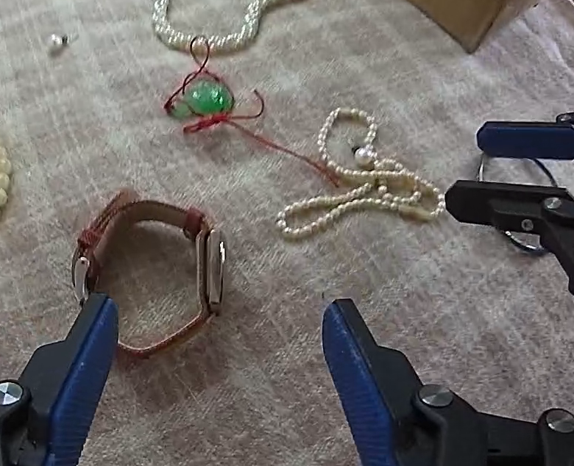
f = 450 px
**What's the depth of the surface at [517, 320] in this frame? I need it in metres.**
0.203 metres

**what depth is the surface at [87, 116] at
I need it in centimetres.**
19.3 centimetres

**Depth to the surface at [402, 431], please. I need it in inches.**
3.0 inches

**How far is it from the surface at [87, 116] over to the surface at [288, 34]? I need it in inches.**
5.0 inches

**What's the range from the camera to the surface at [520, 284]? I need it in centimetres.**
21.3 centimetres

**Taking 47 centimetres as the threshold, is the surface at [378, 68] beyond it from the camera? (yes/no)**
no

